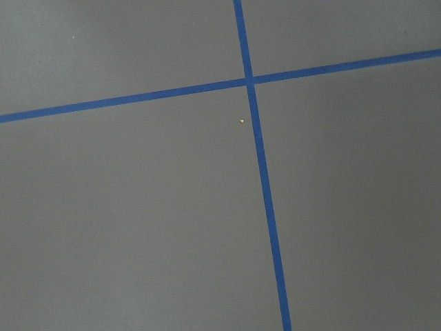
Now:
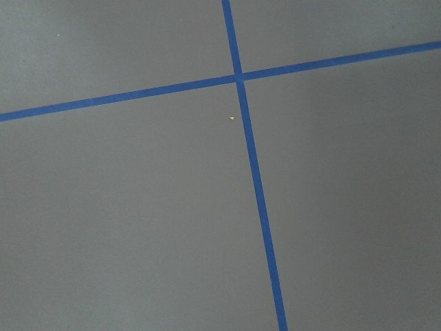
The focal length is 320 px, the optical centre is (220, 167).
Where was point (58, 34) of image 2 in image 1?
[73, 36]
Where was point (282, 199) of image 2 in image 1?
[290, 202]
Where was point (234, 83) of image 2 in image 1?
[245, 87]
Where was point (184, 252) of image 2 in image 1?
[192, 251]
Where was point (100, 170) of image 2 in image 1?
[111, 170]
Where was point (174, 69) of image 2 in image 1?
[186, 71]
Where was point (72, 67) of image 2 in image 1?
[86, 69]
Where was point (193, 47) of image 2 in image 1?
[204, 50]
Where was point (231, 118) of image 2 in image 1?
[241, 121]
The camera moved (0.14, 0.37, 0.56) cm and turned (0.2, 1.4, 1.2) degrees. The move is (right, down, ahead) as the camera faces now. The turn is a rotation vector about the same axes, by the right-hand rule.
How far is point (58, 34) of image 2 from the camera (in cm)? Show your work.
In image 1: (73, 36)
Lens distortion: small
Without the rotation = (73, 36) rotated by (-0.2, -1.4, -1.2) degrees = (61, 39)
Shift in y = 39 − 34 = 5 px, too small to triangulate
Depth ≈ 41.0 cm
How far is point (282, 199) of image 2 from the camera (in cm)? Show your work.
In image 1: (290, 202)
Lens distortion: small
Without the rotation = (290, 202) rotated by (-0.2, -1.4, -1.2) degrees = (283, 202)
Shift in y = 202 − 199 = 3 px, too small to triangulate
Depth ≈ 39.2 cm
